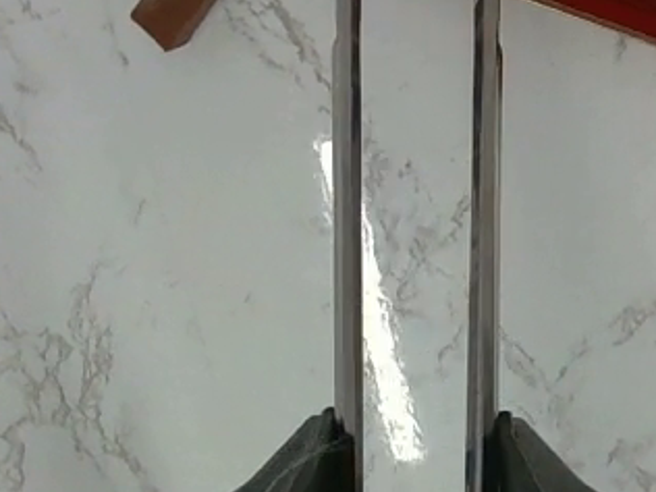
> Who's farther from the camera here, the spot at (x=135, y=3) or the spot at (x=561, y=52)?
The spot at (x=135, y=3) is farther.
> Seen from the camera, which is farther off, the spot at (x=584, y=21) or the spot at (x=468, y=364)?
The spot at (x=468, y=364) lies farther out.
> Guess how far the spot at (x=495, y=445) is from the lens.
It's about 14.0 centimeters away.
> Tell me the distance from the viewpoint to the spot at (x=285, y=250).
The depth is 36.4 centimeters.
